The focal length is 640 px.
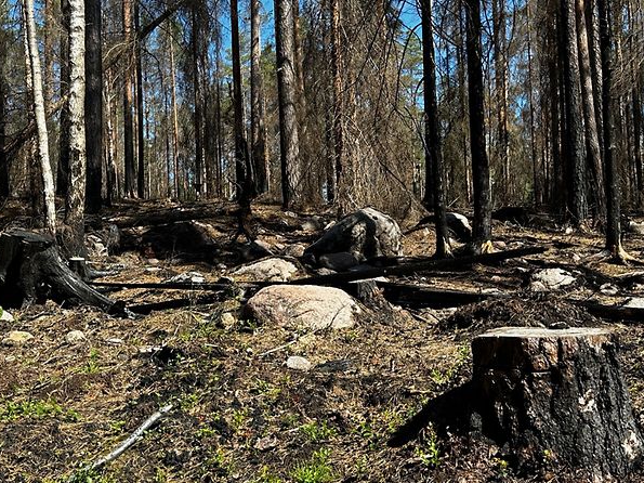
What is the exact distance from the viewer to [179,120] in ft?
127

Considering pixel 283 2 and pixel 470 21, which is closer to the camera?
pixel 470 21

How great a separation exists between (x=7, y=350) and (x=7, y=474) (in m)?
1.92

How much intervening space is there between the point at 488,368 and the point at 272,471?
3.91ft

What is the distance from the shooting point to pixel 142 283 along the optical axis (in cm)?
734

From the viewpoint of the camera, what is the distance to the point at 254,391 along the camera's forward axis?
4106mm

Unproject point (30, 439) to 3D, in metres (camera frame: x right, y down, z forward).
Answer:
(-1.66, 1.12, 3.59)

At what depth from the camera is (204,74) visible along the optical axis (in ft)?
50.5

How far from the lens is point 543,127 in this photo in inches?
1021

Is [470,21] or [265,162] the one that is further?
[265,162]

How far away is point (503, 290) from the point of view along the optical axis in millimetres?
6661

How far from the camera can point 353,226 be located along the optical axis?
9.49 meters

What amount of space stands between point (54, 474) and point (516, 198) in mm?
27361

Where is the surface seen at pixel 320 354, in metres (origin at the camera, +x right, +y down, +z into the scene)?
(-0.01, 0.84, 4.77)

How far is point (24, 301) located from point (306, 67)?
32.8 ft

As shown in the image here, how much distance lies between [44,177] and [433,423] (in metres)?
6.16

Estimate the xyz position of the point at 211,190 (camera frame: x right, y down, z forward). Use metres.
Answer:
(-5.07, -2.36, 29.28)

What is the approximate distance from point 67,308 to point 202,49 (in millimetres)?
9807

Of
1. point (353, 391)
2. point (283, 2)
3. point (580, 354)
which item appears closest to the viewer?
point (580, 354)

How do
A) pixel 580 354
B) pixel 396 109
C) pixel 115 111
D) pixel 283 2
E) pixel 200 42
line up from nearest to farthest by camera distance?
pixel 580 354
pixel 396 109
pixel 283 2
pixel 200 42
pixel 115 111

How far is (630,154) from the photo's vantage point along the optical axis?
93.5ft

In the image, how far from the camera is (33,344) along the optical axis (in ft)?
16.8

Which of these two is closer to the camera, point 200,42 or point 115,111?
point 200,42
